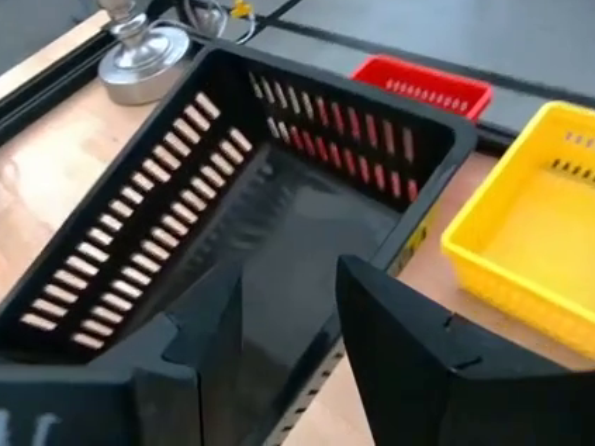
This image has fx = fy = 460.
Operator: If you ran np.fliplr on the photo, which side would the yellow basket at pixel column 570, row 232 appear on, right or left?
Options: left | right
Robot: left
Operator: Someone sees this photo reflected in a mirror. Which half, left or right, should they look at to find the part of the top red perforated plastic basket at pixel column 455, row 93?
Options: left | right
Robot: left
